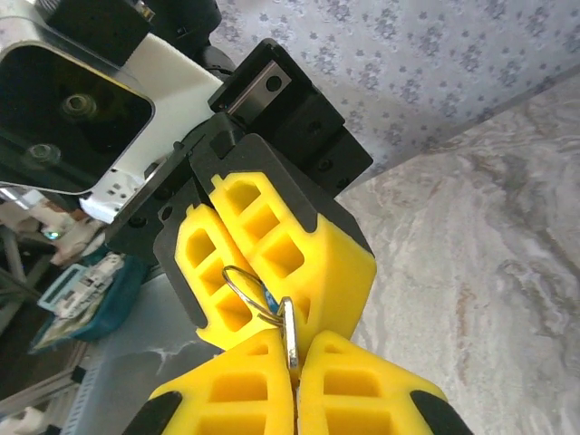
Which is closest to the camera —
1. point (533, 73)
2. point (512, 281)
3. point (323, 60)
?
point (512, 281)

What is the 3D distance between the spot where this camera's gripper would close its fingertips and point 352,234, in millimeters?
40

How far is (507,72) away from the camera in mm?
654

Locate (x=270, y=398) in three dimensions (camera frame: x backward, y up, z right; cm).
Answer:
(-6.2, -3.2, -0.4)

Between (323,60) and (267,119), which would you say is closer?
(267,119)

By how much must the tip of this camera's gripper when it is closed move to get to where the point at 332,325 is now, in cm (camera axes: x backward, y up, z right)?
(-0.2, 0.6, 1.0)

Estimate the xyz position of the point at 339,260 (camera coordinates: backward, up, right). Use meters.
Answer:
(-0.097, -0.012, 0.013)

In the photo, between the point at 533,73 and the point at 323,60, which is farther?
the point at 533,73

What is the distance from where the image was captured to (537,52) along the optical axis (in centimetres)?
63.7

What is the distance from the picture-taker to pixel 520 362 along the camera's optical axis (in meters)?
0.349

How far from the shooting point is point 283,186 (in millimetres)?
103

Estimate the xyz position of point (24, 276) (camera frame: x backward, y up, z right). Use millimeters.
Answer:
(-3168, -533, -2417)

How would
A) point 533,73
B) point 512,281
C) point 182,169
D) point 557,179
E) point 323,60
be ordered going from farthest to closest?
1. point 533,73
2. point 323,60
3. point 557,179
4. point 512,281
5. point 182,169

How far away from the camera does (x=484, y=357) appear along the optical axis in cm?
36.8

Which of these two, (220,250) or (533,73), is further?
(533,73)

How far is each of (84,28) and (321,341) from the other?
97 mm

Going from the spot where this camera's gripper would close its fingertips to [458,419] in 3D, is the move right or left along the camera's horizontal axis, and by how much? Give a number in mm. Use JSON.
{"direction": "right", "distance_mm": 25}

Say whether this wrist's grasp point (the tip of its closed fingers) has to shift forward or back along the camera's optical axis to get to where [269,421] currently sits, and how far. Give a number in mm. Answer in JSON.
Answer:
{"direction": "back", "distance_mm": 38}

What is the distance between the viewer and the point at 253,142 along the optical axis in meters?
0.110

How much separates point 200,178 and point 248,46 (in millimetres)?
557

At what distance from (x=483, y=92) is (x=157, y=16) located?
2.252 feet

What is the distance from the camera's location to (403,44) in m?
0.613

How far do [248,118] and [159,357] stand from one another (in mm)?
620

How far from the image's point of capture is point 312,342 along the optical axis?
8.4cm

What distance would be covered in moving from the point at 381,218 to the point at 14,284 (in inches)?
142.28

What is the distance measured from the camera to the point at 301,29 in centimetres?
58.9

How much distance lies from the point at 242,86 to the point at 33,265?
157.71 inches
